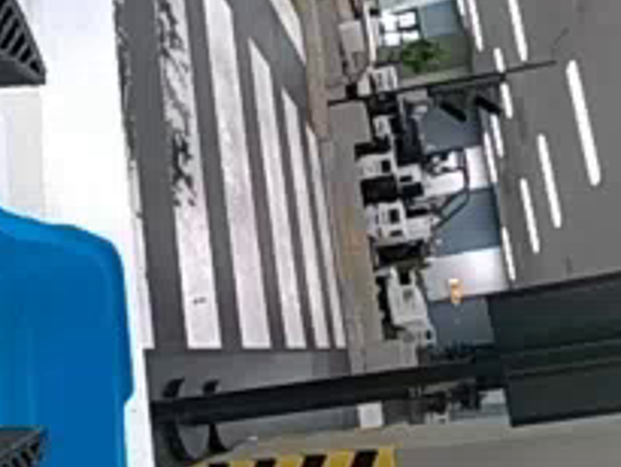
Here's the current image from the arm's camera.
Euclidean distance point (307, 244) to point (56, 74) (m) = 5.03
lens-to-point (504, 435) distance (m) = 2.37
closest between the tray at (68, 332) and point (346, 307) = tray at (68, 332)
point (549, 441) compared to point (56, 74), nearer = point (56, 74)
